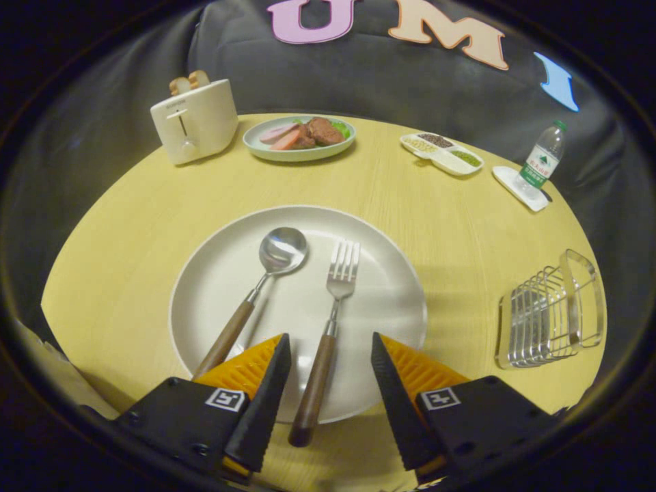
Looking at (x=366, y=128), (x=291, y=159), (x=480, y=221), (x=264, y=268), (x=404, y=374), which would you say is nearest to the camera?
(x=404, y=374)

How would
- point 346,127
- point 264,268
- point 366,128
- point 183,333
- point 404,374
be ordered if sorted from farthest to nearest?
point 366,128
point 346,127
point 264,268
point 183,333
point 404,374

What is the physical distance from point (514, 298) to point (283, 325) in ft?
0.79

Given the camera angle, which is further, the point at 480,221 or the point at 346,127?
the point at 346,127

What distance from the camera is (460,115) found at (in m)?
0.45

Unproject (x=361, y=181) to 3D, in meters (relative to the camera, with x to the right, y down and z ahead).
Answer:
(0.051, -0.113, 0.325)

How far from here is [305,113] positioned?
60.8 cm

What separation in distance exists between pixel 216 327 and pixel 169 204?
0.26m

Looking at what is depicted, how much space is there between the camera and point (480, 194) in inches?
12.63

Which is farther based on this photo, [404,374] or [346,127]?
[346,127]

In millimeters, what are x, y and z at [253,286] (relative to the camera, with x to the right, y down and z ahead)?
(-72, 44, 203)

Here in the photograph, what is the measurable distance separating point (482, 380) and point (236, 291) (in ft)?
0.68

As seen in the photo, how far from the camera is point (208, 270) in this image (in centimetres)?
19.9

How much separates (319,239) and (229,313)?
12.6cm

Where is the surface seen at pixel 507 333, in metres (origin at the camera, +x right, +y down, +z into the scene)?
(0.182, 0.100, 0.155)

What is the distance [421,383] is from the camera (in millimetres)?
79

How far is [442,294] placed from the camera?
8.27 inches

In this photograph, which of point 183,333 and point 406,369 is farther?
point 183,333

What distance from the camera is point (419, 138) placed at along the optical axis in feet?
1.39

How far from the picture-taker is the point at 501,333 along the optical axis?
17.5 centimetres

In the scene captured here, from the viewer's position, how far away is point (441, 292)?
21.2 centimetres

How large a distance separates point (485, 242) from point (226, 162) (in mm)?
456

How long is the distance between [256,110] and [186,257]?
2.277 ft
